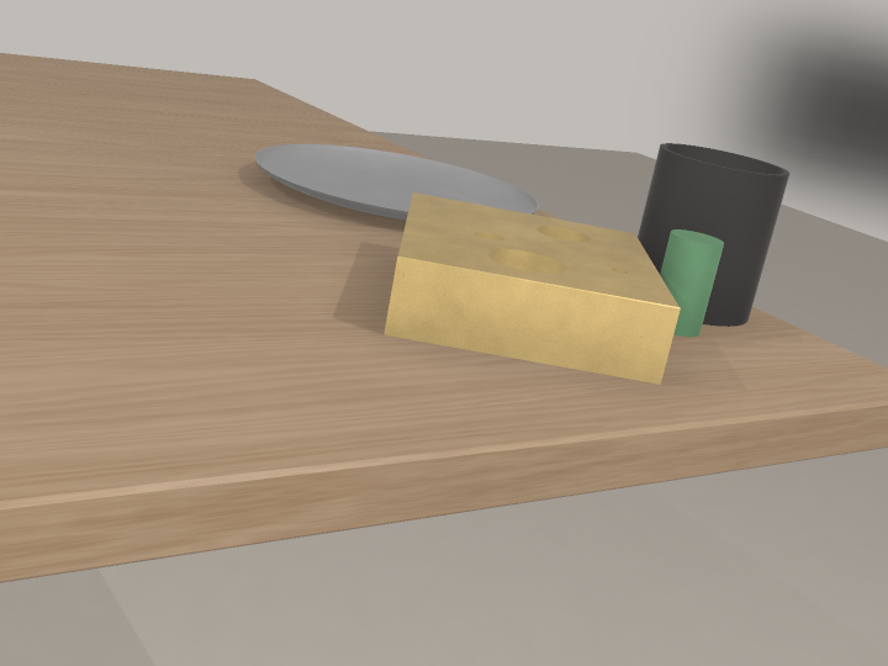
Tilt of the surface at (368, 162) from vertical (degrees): 71 deg
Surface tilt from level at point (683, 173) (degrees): 90 deg
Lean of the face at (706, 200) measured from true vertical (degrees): 0 deg
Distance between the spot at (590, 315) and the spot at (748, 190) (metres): 0.169 metres
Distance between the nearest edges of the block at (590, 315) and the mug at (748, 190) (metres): 0.005 metres
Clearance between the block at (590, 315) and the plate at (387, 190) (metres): 0.054 metres
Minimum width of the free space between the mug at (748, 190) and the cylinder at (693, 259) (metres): 0.006 metres
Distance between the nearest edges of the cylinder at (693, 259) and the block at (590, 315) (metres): 0.010 metres
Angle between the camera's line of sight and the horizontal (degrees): 18 deg
